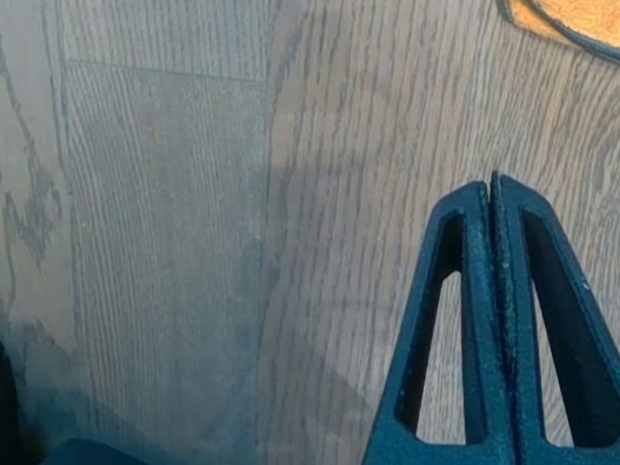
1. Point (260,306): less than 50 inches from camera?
Yep
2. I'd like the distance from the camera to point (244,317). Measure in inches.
It's 21.0 inches away.
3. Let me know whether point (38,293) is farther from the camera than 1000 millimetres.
Nope
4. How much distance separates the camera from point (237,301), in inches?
About 20.9 inches.
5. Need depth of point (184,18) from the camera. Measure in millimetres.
Looks like 469 millimetres.
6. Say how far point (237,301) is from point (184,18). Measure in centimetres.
Roughly 18.7 centimetres.
